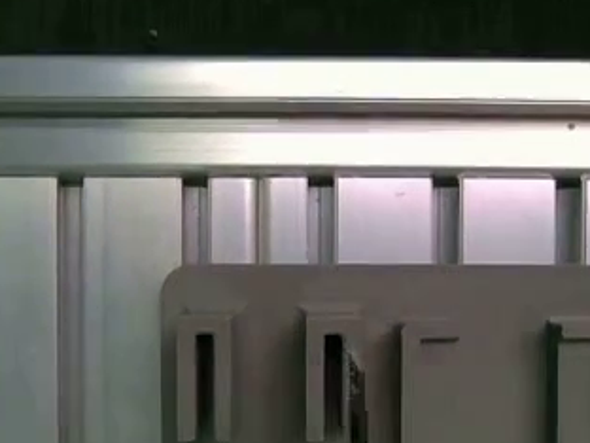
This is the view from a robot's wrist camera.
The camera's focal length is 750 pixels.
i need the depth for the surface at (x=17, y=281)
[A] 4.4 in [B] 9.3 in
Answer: B
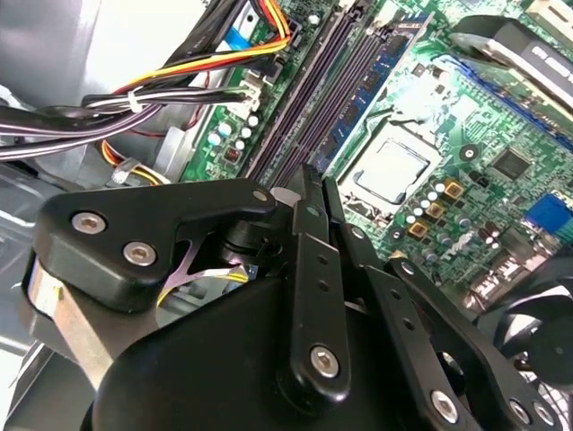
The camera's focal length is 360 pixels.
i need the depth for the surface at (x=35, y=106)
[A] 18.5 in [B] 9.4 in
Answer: B
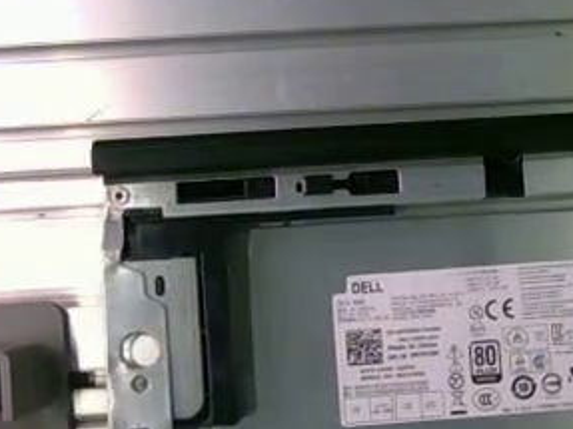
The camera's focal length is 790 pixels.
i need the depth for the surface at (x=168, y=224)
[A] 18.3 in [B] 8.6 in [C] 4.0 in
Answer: B
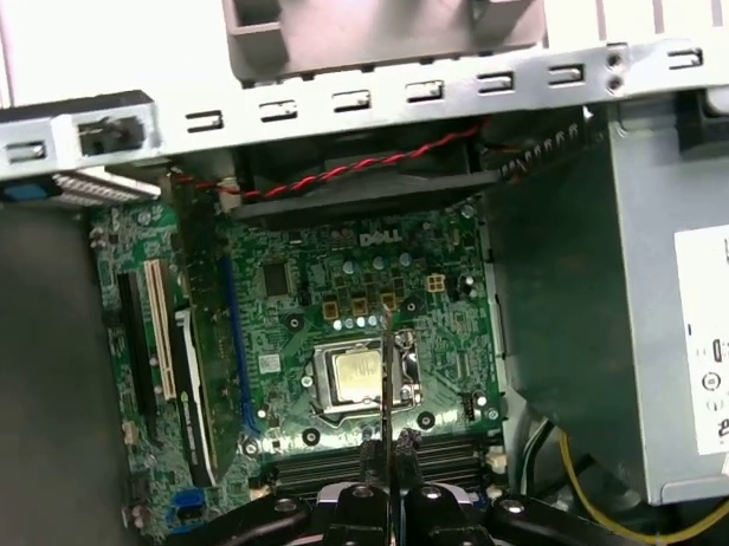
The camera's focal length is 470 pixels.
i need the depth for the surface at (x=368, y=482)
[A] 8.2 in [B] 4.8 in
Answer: B
